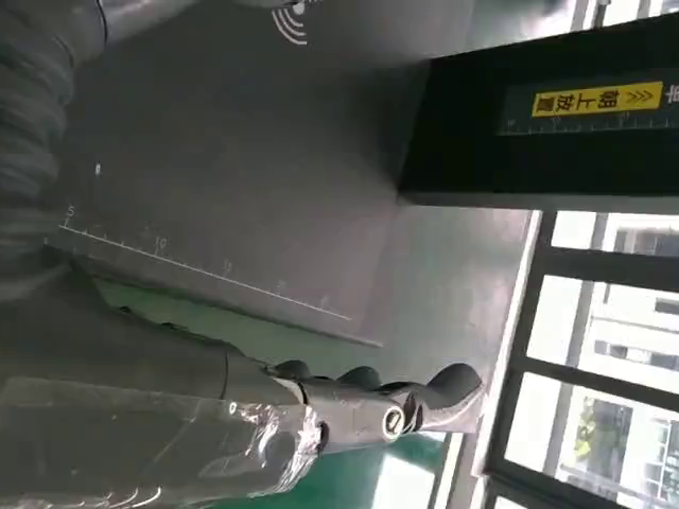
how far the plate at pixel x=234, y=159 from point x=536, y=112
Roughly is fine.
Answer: ~23 cm.
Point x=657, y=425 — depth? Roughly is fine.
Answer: ~192 cm.
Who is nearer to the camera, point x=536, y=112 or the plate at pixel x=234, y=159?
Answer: The plate at pixel x=234, y=159.
